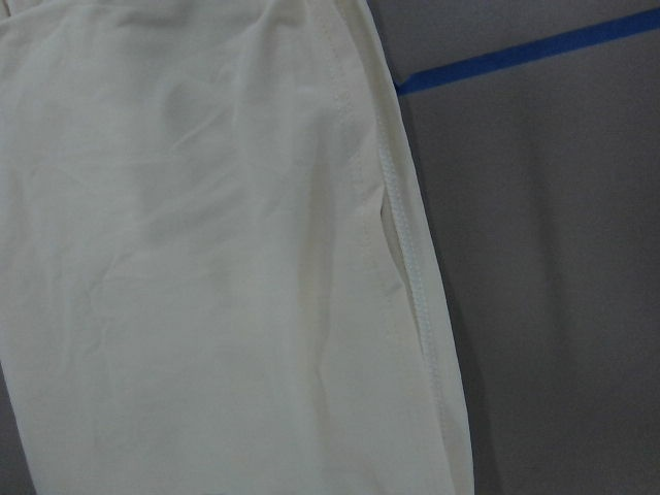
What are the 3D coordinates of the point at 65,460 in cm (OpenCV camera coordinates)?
(-18.6, 15.0, 33.3)

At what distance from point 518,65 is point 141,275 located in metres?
0.256

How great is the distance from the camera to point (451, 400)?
267 mm

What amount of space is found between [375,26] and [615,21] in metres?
0.123

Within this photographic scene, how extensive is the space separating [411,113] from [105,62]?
0.204 m

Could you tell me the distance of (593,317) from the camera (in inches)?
9.97

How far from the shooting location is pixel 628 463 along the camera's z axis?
0.832ft

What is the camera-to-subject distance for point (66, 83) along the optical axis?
0.322 meters

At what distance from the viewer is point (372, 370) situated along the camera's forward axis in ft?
0.912

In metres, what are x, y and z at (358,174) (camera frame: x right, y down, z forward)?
(0.015, -0.041, 0.271)

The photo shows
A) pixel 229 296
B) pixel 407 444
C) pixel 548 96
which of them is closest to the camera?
pixel 548 96

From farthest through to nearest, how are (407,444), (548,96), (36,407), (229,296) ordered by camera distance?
(36,407) → (229,296) → (407,444) → (548,96)

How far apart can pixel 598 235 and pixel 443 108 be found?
10.6 cm

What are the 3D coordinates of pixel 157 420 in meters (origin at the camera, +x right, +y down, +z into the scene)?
(-0.115, 0.115, 0.315)

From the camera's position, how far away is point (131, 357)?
31.6 centimetres

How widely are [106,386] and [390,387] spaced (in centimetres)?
19.2

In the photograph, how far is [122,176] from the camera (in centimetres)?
30.5

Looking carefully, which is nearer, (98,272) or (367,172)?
(367,172)

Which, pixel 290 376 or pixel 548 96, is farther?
pixel 290 376

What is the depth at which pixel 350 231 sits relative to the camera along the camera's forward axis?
0.273m

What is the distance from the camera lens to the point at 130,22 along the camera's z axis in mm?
307

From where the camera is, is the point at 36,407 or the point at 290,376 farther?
the point at 36,407

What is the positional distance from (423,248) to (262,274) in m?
0.097
